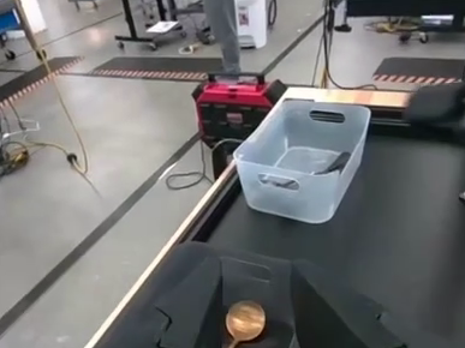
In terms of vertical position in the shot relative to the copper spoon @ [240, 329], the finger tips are further up.
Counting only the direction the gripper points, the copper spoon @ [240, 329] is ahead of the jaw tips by 21 centimetres.
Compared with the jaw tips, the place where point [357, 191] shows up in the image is higher.
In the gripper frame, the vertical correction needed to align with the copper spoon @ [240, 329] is 18 centimetres down.
